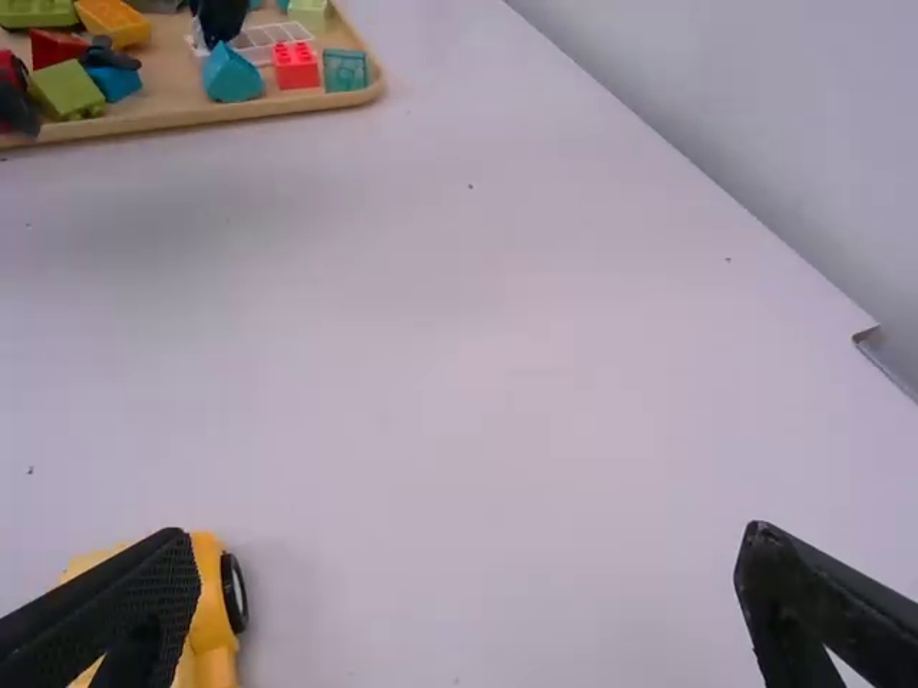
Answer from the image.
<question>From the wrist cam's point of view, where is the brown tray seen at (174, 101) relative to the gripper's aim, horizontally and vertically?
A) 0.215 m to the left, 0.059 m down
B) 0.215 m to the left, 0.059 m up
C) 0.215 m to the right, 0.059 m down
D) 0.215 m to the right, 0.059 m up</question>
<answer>B)</answer>
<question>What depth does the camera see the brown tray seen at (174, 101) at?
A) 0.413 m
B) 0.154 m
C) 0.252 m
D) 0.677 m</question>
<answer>A)</answer>
